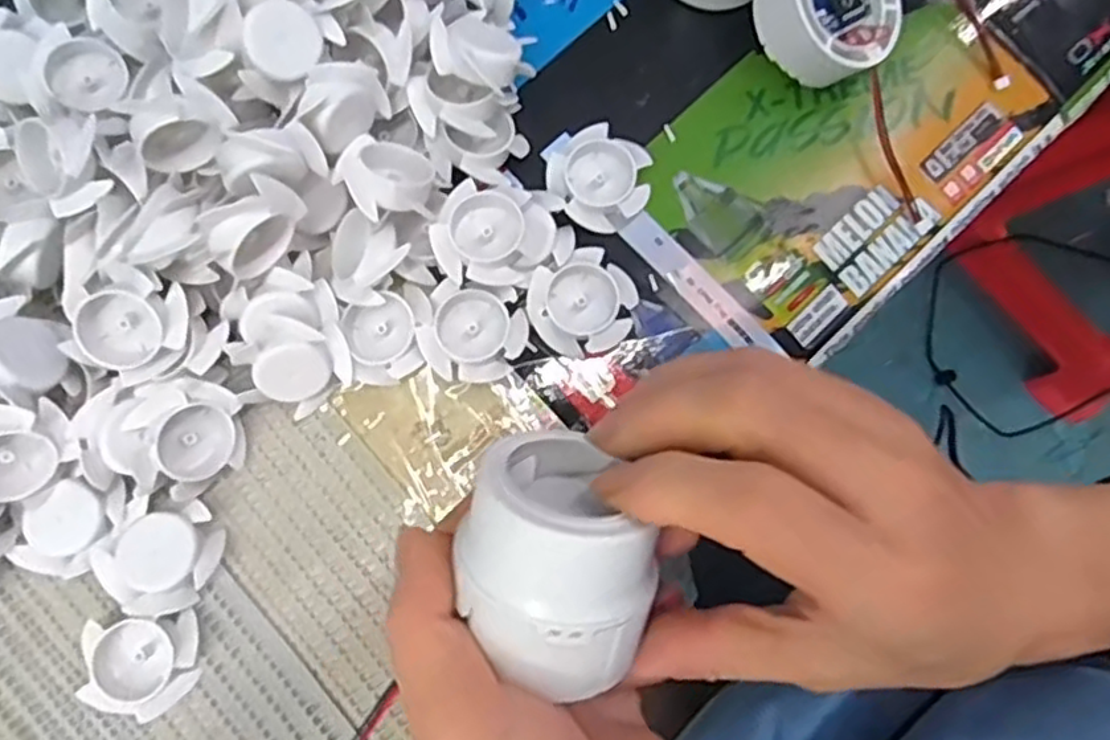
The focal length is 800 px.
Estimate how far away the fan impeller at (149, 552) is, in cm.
28.8
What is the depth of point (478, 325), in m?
0.297
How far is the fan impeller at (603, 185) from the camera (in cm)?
32.1
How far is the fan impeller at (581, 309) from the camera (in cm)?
30.9
